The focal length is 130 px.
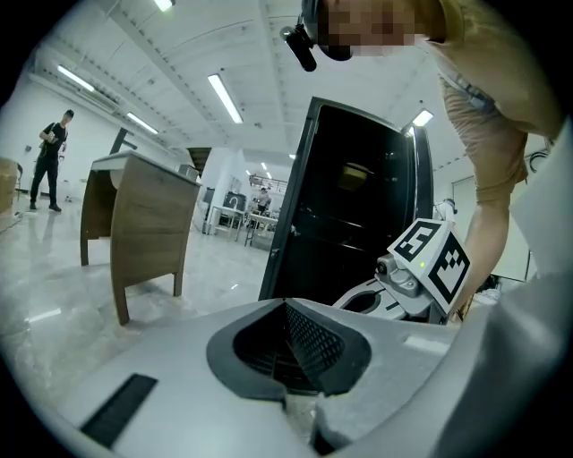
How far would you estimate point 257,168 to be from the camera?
4.363 m

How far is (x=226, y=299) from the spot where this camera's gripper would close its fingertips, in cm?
106.4

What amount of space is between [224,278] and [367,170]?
1445 millimetres

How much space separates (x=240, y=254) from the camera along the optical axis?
7.793 ft

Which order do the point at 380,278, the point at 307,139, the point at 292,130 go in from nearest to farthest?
the point at 380,278 < the point at 307,139 < the point at 292,130

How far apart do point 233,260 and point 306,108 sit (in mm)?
3078

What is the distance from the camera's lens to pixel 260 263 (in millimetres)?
2181

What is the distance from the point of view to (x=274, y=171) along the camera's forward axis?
14.056ft

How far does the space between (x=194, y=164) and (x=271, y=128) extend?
12.000 ft

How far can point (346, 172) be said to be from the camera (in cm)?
49.3

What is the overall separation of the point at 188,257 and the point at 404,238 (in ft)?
6.425

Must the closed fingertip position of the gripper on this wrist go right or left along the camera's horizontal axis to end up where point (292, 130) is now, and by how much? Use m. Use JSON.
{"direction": "right", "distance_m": 0.154}

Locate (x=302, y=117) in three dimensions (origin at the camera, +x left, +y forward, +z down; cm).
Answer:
(-35.0, 237.9, -237.6)

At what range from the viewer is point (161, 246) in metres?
0.563

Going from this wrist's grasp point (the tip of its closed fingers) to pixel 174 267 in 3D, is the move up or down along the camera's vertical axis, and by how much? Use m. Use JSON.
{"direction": "down", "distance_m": 0.188}

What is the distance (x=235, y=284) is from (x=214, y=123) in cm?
404.3

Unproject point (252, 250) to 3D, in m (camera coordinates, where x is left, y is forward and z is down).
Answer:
(0.747, 3.009, 0.499)

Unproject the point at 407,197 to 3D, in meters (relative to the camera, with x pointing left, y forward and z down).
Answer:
(-0.391, 0.340, -0.103)

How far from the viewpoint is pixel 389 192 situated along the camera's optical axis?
0.415 meters

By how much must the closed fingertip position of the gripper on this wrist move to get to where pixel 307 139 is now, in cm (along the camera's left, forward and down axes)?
(-5.4, 22.9, -30.9)

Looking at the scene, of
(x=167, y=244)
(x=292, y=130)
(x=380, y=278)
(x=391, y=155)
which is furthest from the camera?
(x=292, y=130)

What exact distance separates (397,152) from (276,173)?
4.288m

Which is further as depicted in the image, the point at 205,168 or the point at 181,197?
the point at 205,168

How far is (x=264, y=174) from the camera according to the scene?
173.26 inches

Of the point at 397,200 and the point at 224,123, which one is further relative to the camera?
the point at 224,123

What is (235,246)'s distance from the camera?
2.935 meters
